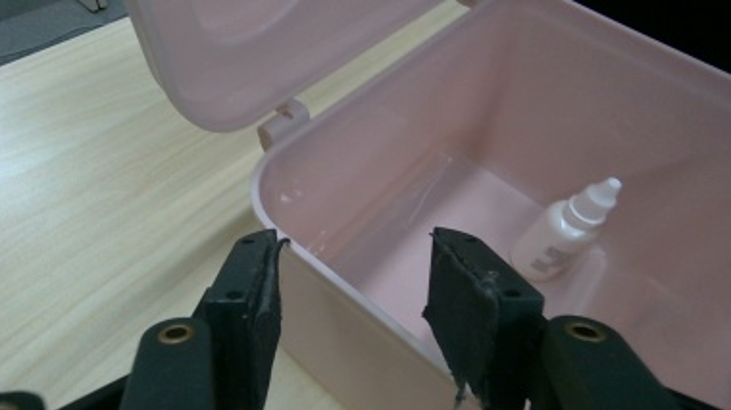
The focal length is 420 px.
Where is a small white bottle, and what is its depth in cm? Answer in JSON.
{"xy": [566, 226], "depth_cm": 23.4}
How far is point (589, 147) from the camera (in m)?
0.260
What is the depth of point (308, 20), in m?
0.152
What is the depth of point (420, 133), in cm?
26.7
